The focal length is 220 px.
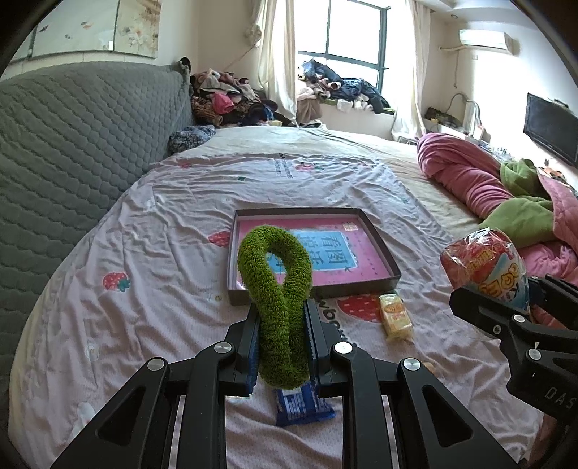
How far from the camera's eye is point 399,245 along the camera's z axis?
1.538 feet

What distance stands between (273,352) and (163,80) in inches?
59.91

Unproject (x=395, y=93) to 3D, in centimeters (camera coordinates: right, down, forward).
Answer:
(155.1, -217.3, 231.9)

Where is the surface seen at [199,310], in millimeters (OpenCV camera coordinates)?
(-135, 99, 322)

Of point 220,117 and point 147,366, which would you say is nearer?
point 147,366

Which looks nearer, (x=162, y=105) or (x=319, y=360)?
(x=319, y=360)

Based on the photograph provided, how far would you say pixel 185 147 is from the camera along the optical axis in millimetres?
1036

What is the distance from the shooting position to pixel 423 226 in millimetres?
541

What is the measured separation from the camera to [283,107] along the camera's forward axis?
204.4cm

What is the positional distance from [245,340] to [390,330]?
27.1 centimetres

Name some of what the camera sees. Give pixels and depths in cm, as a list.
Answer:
- bed (145, 253): 41.0 cm

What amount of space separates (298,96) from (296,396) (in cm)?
270.6

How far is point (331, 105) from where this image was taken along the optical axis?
2.327 m

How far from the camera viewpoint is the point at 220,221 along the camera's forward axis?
50.8 cm

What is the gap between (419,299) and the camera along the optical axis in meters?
0.349

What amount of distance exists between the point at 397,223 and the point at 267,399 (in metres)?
0.509

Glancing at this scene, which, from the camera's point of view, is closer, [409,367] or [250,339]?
[409,367]

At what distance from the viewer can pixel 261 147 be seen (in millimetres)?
1025
